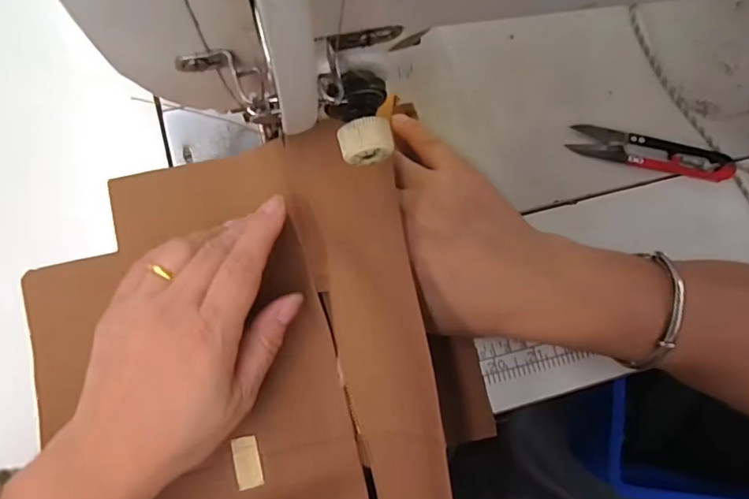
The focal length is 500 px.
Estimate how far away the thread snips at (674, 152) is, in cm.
32.9
